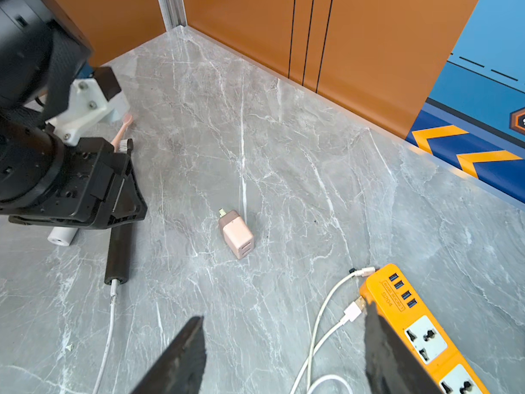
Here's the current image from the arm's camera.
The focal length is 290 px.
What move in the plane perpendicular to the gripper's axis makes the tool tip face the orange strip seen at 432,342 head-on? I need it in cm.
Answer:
right 15.5 centimeters, down 20.9 centimeters
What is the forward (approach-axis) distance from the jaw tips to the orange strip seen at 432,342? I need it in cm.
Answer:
approximately 13.7 centimeters
